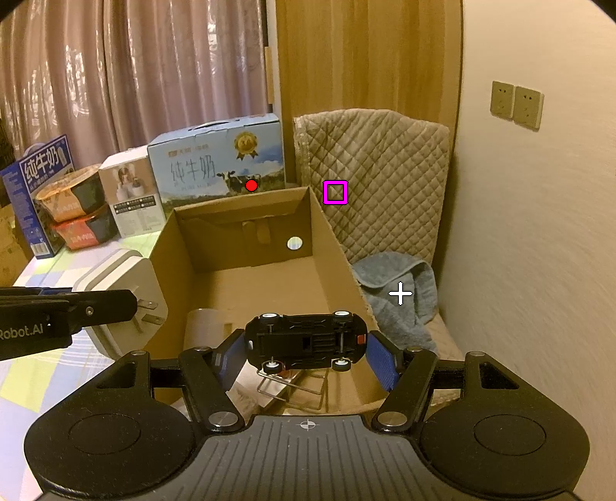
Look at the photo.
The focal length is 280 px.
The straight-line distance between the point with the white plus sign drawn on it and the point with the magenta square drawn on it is 31.2 cm.
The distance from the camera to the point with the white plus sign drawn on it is 73.1 cm.
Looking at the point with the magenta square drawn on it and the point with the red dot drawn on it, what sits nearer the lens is the point with the red dot drawn on it.
